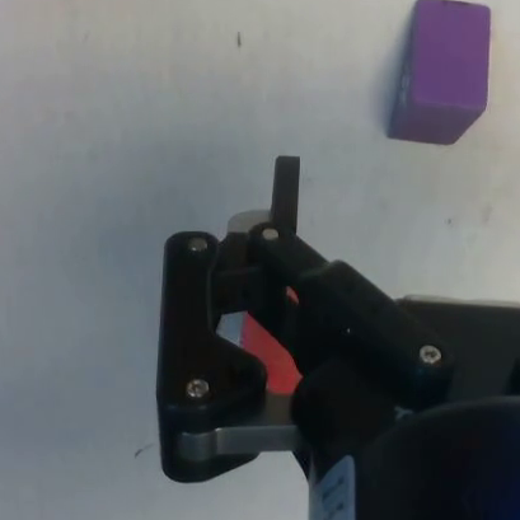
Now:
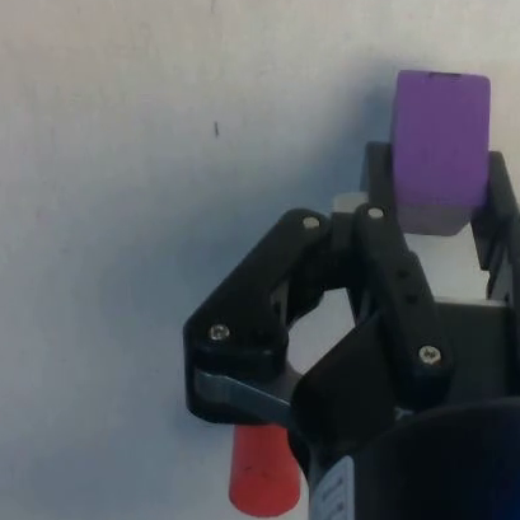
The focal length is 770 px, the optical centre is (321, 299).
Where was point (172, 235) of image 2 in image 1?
[192, 144]
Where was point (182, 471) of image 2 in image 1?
hidden
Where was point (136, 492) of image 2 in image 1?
[143, 397]
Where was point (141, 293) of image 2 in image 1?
[160, 199]
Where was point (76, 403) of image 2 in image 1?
[92, 306]
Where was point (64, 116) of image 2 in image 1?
[97, 20]
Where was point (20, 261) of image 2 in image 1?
[48, 162]
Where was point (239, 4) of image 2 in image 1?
out of view
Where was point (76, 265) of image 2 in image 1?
[100, 168]
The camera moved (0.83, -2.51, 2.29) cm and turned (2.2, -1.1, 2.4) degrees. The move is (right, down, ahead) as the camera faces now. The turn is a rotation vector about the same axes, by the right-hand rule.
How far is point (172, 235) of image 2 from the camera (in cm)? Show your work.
Same point in image 1: (192, 144)
Lens distortion: small
Corrected for the turn = (192, 144) rotated by (-2.2, 1.1, -2.4) degrees = (202, 180)
Parallax in y = 180 - 235 = -55 px
Pixels from centre = 180 - 299 = -119 px
Depth = (focal length * move down - pixels from centre * move ahead) / parallax = (770 * (-2.51) - (-119) * 2.29) / (-55) = (-1932.7 - (-272.51)) / (-55) = -1660.19 / (-55) = 30.2 cm
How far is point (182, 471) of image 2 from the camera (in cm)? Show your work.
Same point in image 1: hidden, so can't triangulate
Estimated depth ≈ 38.2 cm
